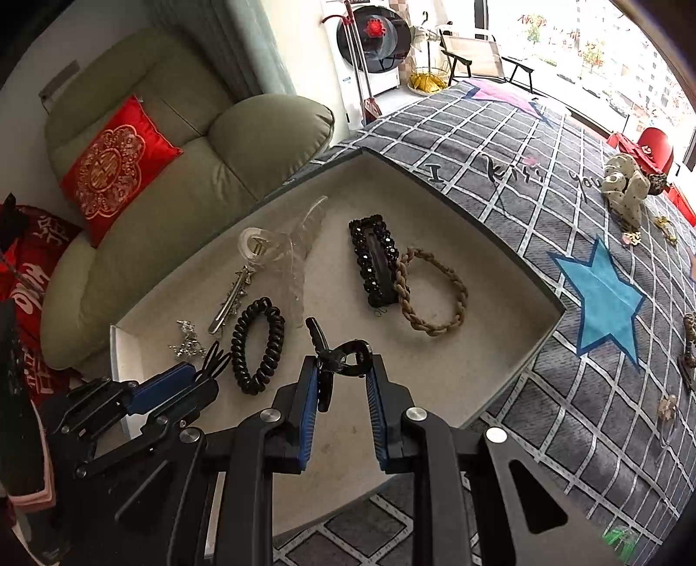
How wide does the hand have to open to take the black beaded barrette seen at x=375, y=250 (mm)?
28 millimeters.
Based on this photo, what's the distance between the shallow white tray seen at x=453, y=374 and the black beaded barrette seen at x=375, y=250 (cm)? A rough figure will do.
10 centimeters.
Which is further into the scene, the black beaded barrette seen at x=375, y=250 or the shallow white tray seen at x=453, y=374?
The black beaded barrette.
